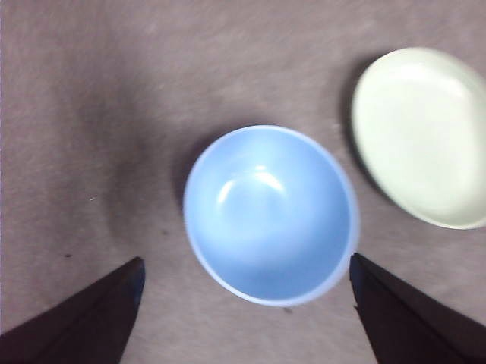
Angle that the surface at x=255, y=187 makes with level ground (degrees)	10 deg
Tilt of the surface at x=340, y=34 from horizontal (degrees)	0 deg
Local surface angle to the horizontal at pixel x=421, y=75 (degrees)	28 deg
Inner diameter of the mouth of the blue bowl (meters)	0.130 metres
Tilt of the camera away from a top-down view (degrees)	20 deg
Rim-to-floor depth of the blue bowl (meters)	0.047 metres
